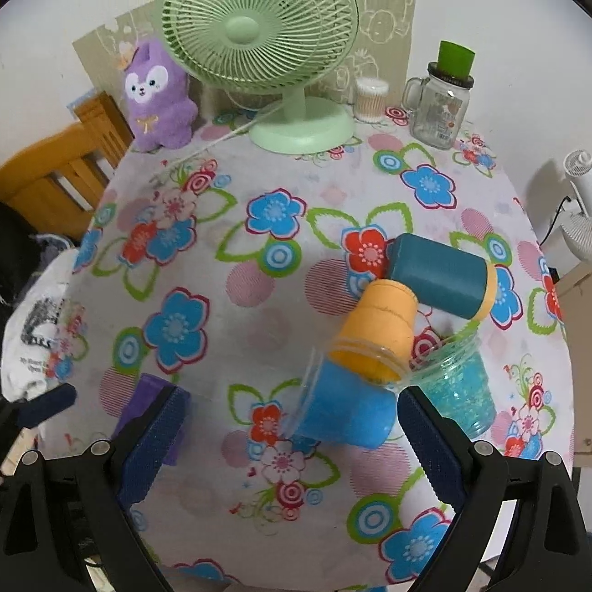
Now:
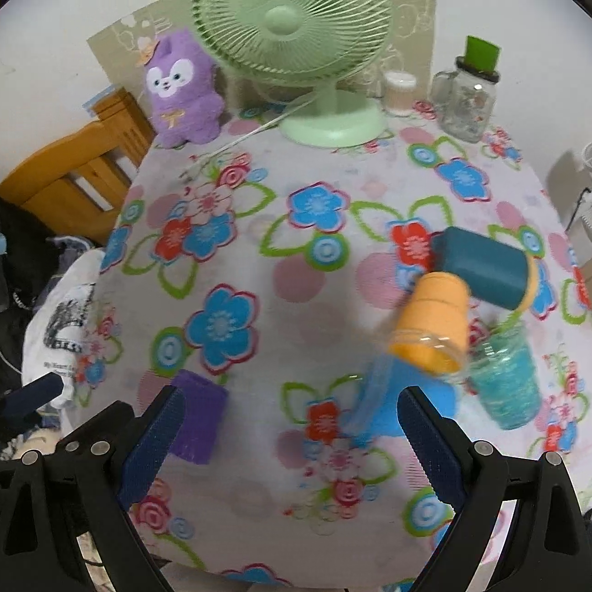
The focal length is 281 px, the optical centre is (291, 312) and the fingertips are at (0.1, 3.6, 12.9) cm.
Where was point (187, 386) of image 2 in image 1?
[143, 385]
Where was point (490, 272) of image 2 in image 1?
[445, 280]
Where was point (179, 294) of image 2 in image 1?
[140, 296]
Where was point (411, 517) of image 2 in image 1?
[357, 524]
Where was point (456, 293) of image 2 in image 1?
[401, 301]
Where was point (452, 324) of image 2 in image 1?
[394, 333]
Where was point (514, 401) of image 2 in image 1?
[462, 413]
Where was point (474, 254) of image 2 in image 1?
[427, 262]
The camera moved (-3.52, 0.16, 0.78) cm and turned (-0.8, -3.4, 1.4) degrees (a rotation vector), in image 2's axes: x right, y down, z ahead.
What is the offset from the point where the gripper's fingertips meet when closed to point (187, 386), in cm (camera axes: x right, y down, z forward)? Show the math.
Match in image 1: (143, 385)
Lens distortion: too large to triangulate
Depth ≈ 22.6 cm
Right of the camera ≈ -8.9 cm
Down from the camera ≈ 6.4 cm
Offset = (right, down, depth) - fingertips = (-8.9, 6.4, 22.6) - (0.1, 3.6, 12.9) = (-9.0, 2.8, 9.7) cm
Is that point where the fingertips would close? no
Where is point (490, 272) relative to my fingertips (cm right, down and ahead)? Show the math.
Match in image 1: (445, 280)
Lens distortion: too large to triangulate
Depth ≈ 21.1 cm
Right of the camera ≈ 18.5 cm
Down from the camera ≈ -3.7 cm
Offset = (right, down, depth) - fingertips = (18.5, -3.7, 21.1) - (0.1, 3.6, 12.9) = (18.4, -7.3, 8.2) cm
Is that point where the fingertips would close? no
